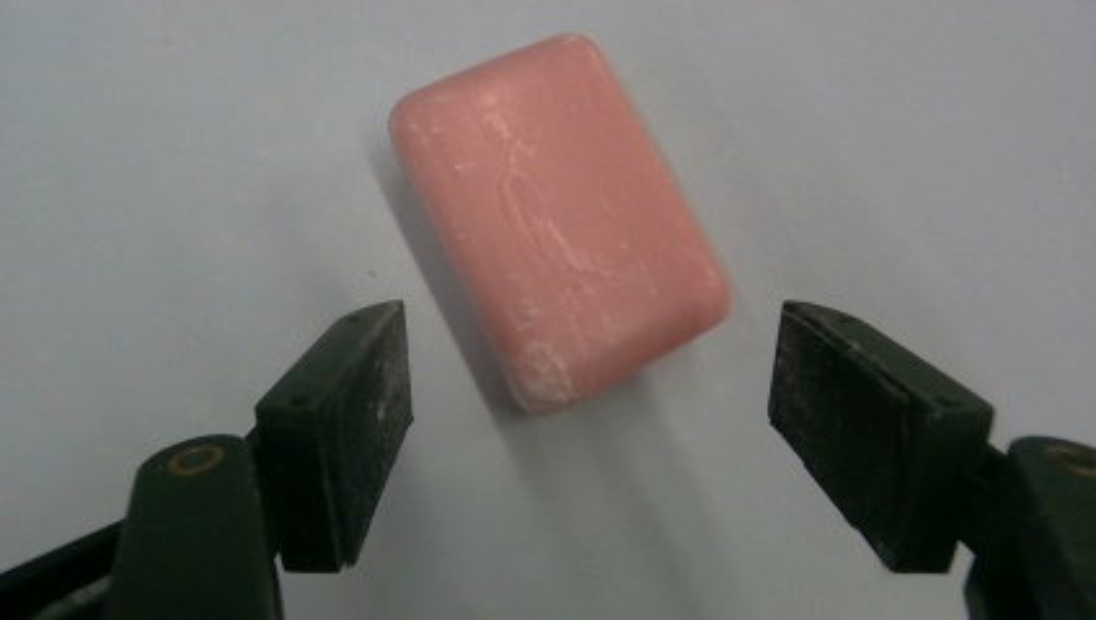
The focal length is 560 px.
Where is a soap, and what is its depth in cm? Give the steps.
Position in the image: (557, 218)
Edges: (484, 65), (635, 368)
Apparent size = sqrt((635 - 484)^2 + (368 - 65)^2) = 339 px
Real size ≈ 7.3 cm
Depth = focal length * real size / apparent size = 560 * 7.3 / 339 = 12.1 cm
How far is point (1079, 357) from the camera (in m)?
0.159
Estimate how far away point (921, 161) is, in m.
0.164
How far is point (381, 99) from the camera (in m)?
0.147
